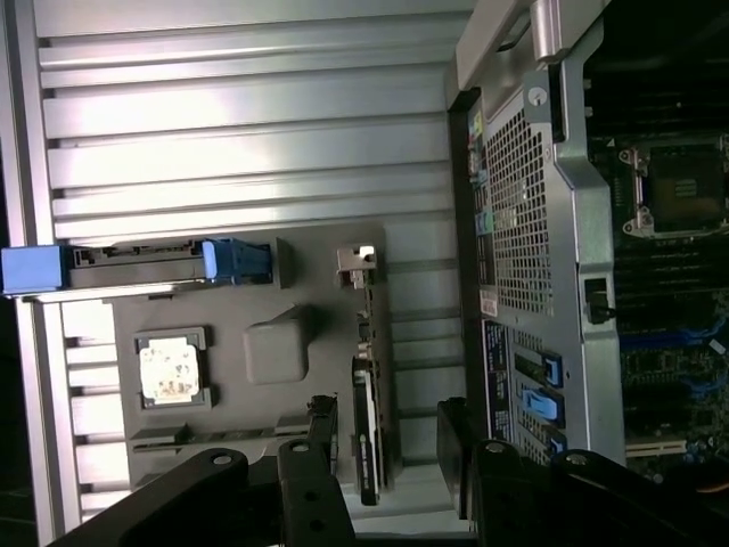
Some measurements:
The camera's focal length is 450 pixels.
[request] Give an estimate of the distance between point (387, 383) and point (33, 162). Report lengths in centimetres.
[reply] About 33.6 centimeters, straight-line.
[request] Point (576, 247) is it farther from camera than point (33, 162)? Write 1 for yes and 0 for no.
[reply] 0
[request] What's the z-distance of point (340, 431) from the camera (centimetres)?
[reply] Maybe 35.8 centimeters.
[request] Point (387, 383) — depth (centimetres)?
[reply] Roughly 36.3 centimeters from the viewpoint.
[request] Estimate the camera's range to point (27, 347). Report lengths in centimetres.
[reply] Estimated at 35.6 centimeters.
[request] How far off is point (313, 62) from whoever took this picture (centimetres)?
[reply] It's roughly 35.5 centimeters from the lens.
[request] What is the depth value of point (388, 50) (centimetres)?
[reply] Maybe 35.5 centimeters.
